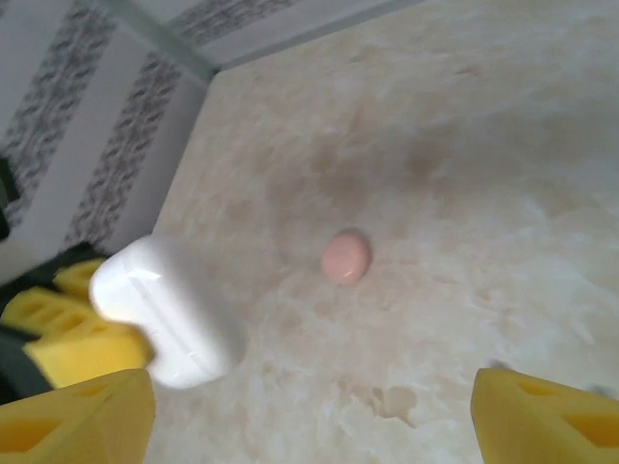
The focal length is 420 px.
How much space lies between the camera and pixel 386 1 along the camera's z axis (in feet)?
1.743

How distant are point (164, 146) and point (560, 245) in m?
0.697

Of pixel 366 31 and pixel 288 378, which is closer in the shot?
pixel 288 378

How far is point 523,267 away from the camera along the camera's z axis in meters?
0.304

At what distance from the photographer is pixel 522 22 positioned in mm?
381

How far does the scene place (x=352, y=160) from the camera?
1.511 feet

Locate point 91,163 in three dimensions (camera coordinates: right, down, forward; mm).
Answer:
(-368, -115, 704)

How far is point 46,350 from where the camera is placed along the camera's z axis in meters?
0.142

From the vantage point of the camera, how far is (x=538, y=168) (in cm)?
32.4

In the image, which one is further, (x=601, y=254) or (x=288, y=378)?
(x=288, y=378)

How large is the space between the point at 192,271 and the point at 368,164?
12.73 inches

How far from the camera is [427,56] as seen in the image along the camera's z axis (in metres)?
0.444

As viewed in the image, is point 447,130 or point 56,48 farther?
point 56,48

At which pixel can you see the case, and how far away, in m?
(167,307), 0.142 m

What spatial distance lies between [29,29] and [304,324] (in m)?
0.616

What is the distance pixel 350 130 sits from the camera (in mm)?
479

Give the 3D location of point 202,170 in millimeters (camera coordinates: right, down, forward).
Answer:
(-174, -100, 680)

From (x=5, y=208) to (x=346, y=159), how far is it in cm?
34.0
